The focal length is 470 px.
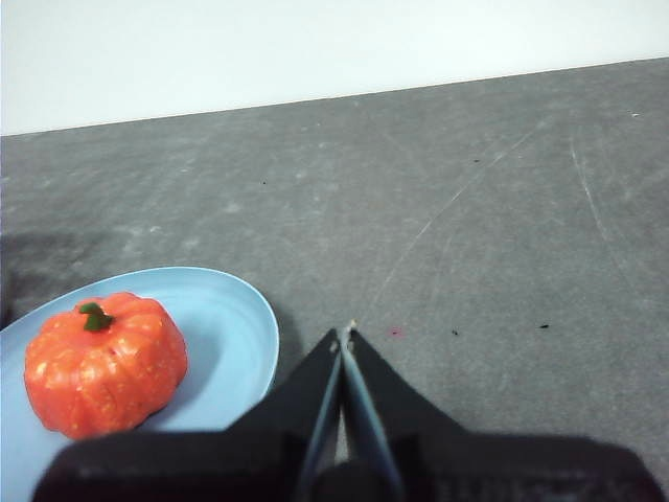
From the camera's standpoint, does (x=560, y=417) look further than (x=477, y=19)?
No

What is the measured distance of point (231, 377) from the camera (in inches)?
11.06

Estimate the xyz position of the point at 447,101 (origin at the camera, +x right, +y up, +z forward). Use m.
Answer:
(0.142, 0.201, 0.641)

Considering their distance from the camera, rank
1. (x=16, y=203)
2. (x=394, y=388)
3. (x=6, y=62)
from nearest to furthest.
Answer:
1. (x=394, y=388)
2. (x=16, y=203)
3. (x=6, y=62)

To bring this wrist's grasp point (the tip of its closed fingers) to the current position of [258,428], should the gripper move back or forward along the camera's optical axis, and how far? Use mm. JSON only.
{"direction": "back", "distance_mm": 55}

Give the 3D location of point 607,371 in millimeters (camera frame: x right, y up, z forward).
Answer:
(141, -65, 253)

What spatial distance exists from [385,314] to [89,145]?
573mm

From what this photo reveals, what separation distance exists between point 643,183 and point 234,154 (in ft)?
1.43

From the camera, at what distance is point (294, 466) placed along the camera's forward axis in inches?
2.54

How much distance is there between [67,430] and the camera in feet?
0.76

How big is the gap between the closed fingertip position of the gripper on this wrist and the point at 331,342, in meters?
0.02

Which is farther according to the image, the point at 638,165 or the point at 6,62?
the point at 6,62

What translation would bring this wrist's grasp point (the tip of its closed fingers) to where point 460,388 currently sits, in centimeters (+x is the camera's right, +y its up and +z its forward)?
(6.4, -4.9, 12.3)

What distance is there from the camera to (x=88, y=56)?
71.5cm

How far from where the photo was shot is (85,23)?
2.256 ft

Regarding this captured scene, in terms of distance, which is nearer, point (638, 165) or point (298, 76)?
point (638, 165)

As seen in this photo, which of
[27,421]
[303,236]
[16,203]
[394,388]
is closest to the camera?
[394,388]

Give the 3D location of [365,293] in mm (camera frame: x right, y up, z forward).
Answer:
(16, -31, 333)

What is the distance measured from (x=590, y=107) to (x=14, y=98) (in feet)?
2.77

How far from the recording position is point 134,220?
1.547ft

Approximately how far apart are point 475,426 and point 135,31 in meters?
0.71

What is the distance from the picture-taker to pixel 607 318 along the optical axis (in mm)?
283

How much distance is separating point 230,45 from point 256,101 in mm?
88

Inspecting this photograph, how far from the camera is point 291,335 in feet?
1.01

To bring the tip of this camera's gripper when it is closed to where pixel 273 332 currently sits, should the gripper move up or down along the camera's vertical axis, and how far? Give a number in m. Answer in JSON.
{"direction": "down", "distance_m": 0.023}

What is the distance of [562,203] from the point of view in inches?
15.45

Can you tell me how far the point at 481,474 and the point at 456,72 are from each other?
0.74 meters
